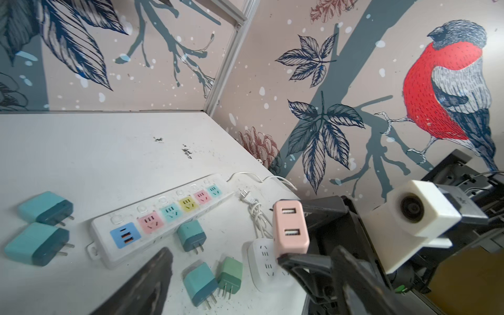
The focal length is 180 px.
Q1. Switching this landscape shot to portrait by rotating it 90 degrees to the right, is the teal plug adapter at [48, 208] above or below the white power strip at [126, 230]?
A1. above

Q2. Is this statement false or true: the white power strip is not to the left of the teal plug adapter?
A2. true

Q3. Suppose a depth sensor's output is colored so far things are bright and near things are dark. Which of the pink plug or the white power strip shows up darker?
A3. the pink plug

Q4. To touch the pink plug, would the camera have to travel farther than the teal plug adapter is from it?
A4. no

